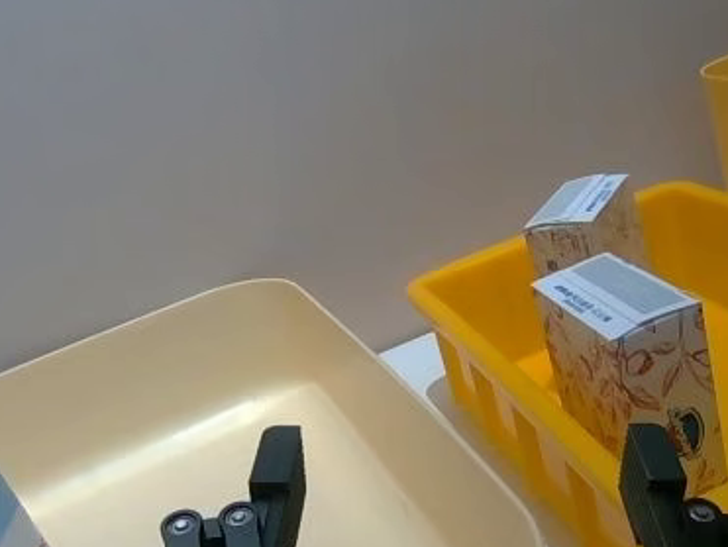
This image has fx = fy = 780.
1. Which lies at the greater depth: the cream bin near (403,422) or point (289,330)? Format: JSON
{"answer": "point (289,330)"}
2. Camera distance of point (471,318), in cm? Format: JSON
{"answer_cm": 42.4}
3. Is point (48,438) nearer than 27 centimeters to the camera or not? Format: JSON
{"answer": false}
4. Along the optical axis, what's the offset from point (621,397) to point (142,342), in cm? Format: JSON
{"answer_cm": 20.8}
5. distance from camera to point (156,485), in cm? Format: JSON
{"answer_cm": 43.9}
6. What's the camera depth reading for point (360,440), in cm? Format: JSON
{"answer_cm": 40.5}
7. Estimate the true distance between the cream bin near (403,422) and point (156,485). [cm] Format: JSON
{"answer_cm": 18.9}
